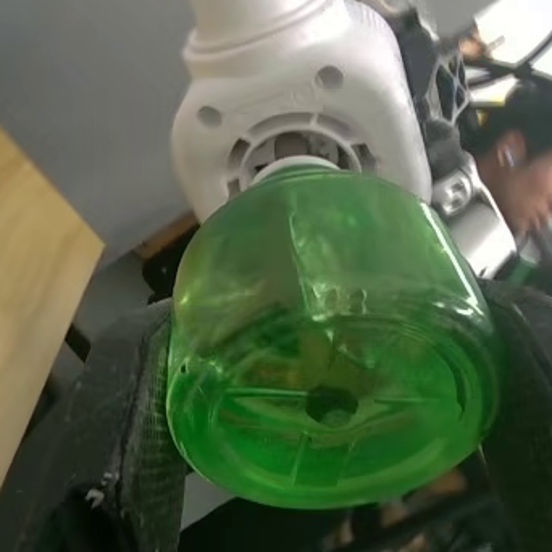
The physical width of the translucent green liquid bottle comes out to 40 mm.
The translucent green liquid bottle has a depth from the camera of 76 mm.
